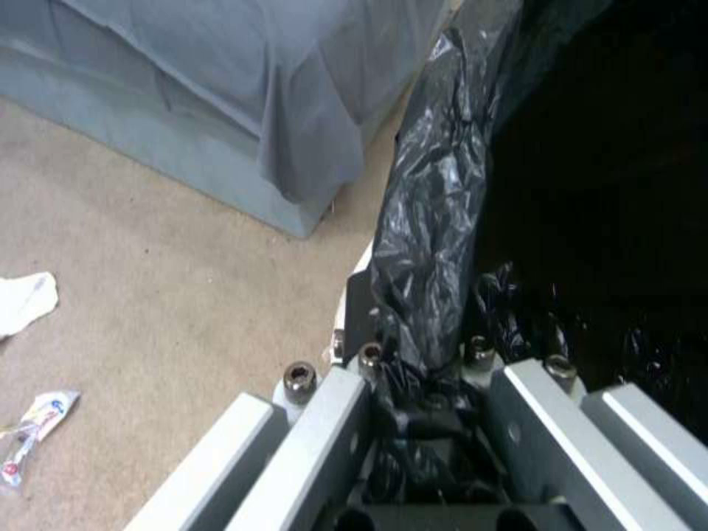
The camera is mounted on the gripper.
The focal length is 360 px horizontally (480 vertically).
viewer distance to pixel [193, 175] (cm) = 74.1
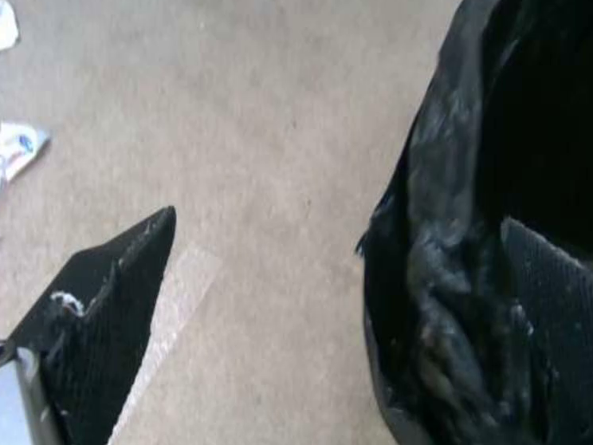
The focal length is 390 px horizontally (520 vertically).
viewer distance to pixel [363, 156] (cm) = 45.2
